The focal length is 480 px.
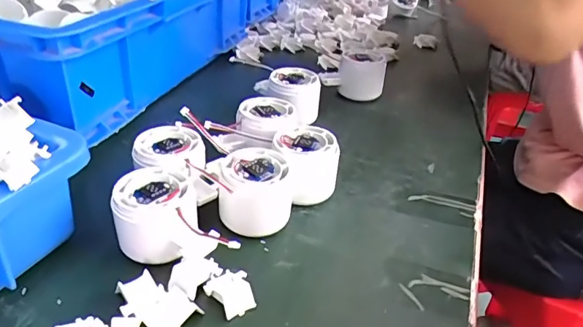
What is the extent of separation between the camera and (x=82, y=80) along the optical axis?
0.435m

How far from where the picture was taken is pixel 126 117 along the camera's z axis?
497 millimetres

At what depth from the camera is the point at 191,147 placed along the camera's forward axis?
398 millimetres

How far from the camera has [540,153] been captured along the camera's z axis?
0.730 m

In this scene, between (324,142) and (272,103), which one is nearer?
(324,142)

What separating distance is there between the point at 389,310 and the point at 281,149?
0.492 ft

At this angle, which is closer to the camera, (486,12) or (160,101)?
(486,12)

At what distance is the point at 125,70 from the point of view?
0.486 metres

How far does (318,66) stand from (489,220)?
33.5cm

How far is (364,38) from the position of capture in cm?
76.3

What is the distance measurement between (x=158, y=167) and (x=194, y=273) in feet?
0.283

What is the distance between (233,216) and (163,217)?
0.060 m

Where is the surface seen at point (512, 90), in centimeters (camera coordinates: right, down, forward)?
(68.2, -22.7, 147.2)

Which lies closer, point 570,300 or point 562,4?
point 562,4

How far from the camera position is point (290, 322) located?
0.311m

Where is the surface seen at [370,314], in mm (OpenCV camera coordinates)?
(53, 102, 321)

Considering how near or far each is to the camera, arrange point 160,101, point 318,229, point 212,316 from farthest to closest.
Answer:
point 160,101 → point 318,229 → point 212,316

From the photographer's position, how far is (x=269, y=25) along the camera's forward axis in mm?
811

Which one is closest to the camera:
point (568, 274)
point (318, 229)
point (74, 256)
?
point (74, 256)

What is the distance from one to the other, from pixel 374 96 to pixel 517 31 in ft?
0.657

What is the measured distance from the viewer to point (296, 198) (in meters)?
0.401

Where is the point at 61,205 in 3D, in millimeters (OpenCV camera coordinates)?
(-164, 30, 339)

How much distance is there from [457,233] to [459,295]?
68 mm
